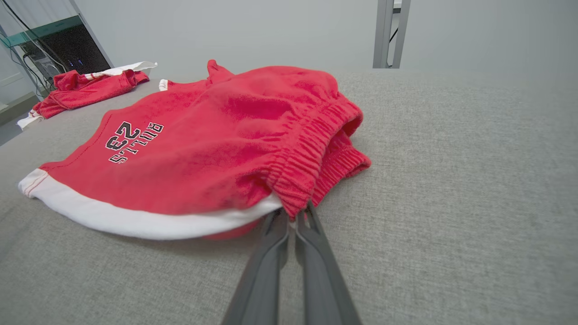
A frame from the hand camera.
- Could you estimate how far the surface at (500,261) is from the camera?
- 0.11 m from the camera.
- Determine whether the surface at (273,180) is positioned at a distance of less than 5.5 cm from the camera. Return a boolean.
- false
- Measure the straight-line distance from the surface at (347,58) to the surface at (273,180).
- I get 0.61 m.
